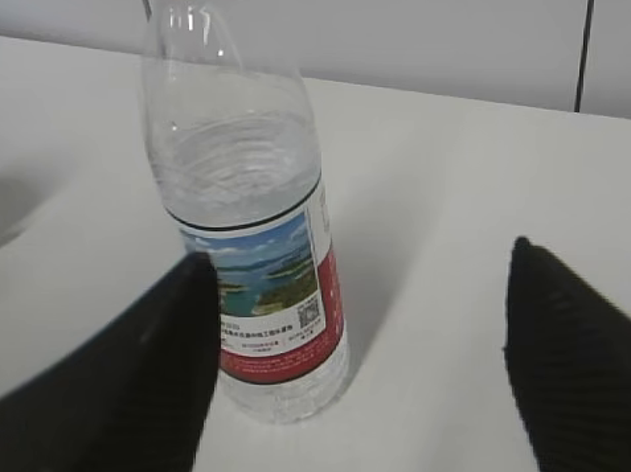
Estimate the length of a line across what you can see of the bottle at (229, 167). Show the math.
Actual size ≈ 5.8 cm
Edges: (157, 183), (318, 149)
Size in the image = sqrt((318 - 157)^2 + (183 - 149)^2) = 165 px
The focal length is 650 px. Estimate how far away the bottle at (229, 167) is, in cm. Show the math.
Distance from the camera = focal length * actual size / size in the image = 650 * 5.8 / 165 = 22.8 cm
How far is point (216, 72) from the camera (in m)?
0.210
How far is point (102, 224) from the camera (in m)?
0.419
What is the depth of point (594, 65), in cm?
47.7
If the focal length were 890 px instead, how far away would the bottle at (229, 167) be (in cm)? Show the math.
Distance from the camera = focal length * actual size / size in the image = 890 * 5.8 / 165 = 31.3 cm
